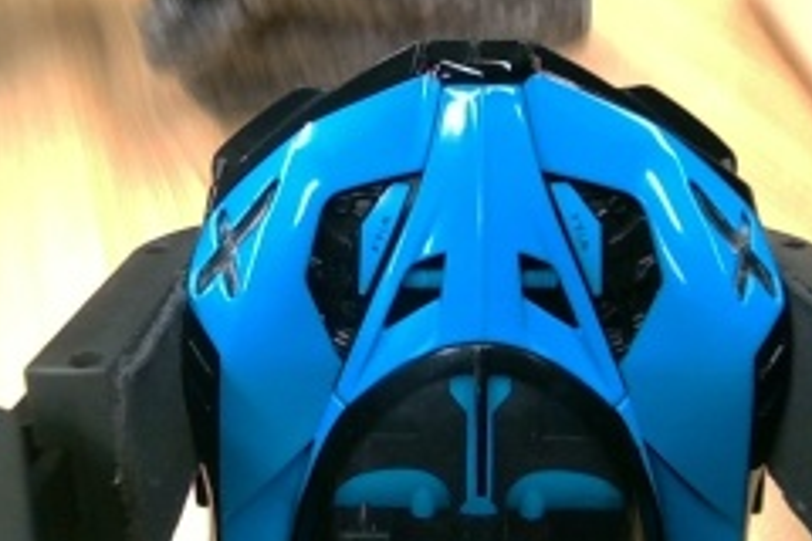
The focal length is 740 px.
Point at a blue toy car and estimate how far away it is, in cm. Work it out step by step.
Position in the image: (488, 329)
Endpoints: (184, 332), (786, 327)
Size in the image = sqrt((786 - 184)**2 + (332 - 327)**2) = 602 px
Real size ~ 6.3 cm
Distance = focal length * real size / size in the image = 740 * 6.3 / 602 = 7.7 cm
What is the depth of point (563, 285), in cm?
7.3
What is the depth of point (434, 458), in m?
0.07
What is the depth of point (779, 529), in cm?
17.2
